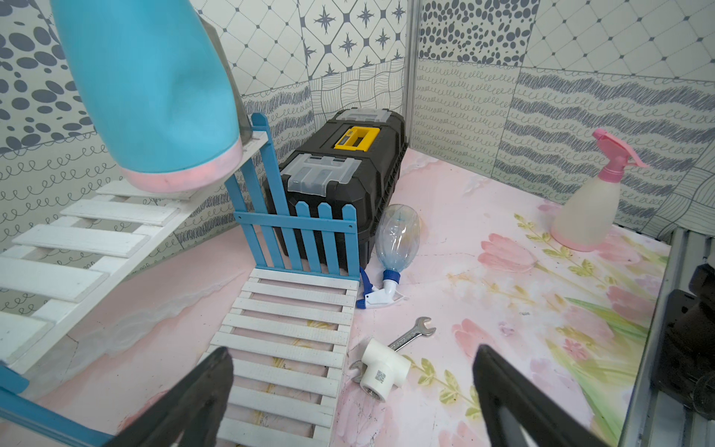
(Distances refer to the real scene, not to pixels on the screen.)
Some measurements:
Pixel [441, 338] is how far from pixel [547, 342]? 0.155 m
Is pixel [414, 138] nearer to the point the photo was taken from than pixel [547, 342]? Return a boolean. false
Quick one: pixel [182, 138] or pixel [334, 165], which is farther out from the camera? pixel [334, 165]
